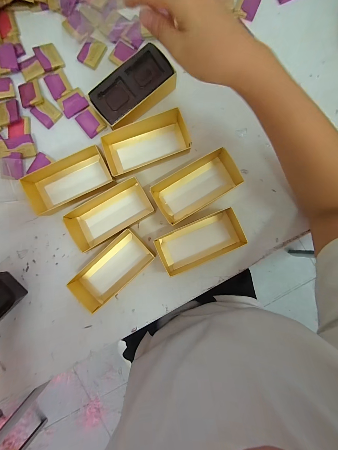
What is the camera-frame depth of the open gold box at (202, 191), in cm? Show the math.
Edges: (158, 208), (235, 164)
True size parallel to the image plane ≈ 12.7 cm
Size in pixels = √((235 - 158)² + (208 - 164)²) = 89 px
Focal length ≈ 190 px
Distance from the camera = focal length · true size / size in pixels = 190 · 12.7 / 89 = 27.1 cm
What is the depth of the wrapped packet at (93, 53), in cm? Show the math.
Edges: (99, 41), (85, 65)
True size parallel to the image plane ≈ 4.3 cm
Size in pixels = √((99 - 85)² + (65 - 41)²) = 28 px
Distance from the camera = focal length · true size / size in pixels = 190 · 4.3 / 28 = 29.2 cm
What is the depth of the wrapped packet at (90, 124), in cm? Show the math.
Edges: (81, 111), (99, 132)
True size parallel to the image plane ≈ 4.3 cm
Size in pixels = √((99 - 81)² + (132 - 111)²) = 28 px
Distance from the camera = focal length · true size / size in pixels = 190 · 4.3 / 28 = 29.2 cm
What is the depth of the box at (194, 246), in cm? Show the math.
Edges: (160, 259), (239, 224)
True size parallel to the image plane ≈ 12.3 cm
Size in pixels = √((239 - 160)² + (259 - 224)²) = 86 px
Distance from the camera = focal length · true size / size in pixels = 190 · 12.3 / 86 = 27.2 cm
